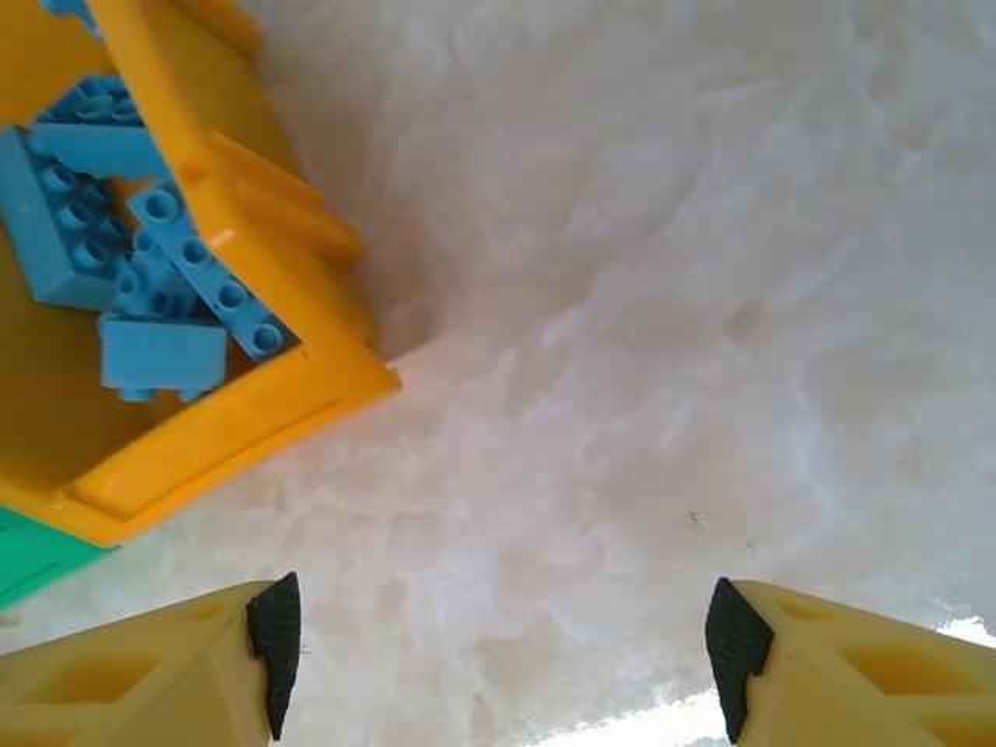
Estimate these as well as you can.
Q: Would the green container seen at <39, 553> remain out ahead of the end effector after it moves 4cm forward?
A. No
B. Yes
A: B
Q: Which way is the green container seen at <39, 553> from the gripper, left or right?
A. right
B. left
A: B
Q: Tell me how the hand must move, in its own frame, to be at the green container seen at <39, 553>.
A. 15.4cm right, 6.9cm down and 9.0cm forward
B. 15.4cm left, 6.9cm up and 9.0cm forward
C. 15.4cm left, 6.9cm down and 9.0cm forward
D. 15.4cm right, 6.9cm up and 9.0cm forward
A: C
